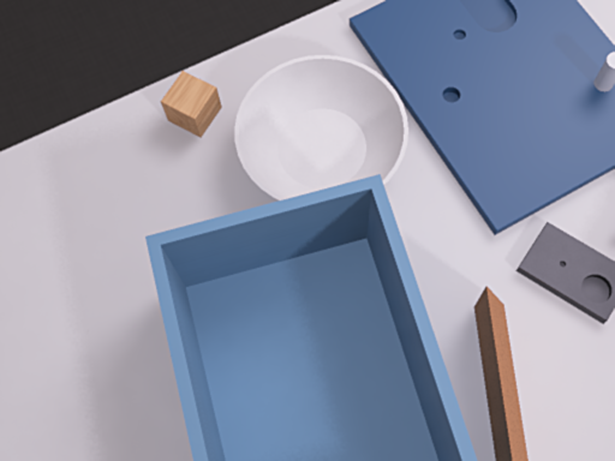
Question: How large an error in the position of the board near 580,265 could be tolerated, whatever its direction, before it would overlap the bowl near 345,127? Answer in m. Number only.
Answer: 0.108

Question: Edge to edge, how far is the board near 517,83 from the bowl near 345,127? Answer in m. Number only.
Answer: 0.022

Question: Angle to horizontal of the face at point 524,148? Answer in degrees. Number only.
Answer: 0

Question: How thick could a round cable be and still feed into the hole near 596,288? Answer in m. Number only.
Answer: 0.021

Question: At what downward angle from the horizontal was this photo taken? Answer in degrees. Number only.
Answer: 69

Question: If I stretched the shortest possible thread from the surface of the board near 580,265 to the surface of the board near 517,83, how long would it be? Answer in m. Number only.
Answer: 0.011

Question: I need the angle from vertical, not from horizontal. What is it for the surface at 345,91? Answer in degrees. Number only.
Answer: 45

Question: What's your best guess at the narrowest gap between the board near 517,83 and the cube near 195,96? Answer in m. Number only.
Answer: 0.123

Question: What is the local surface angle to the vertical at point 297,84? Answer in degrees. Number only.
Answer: 39

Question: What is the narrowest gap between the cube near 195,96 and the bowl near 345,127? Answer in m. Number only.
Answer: 0.024

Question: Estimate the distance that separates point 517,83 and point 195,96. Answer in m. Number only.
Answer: 0.243

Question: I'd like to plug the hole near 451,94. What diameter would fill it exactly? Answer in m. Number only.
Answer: 0.014

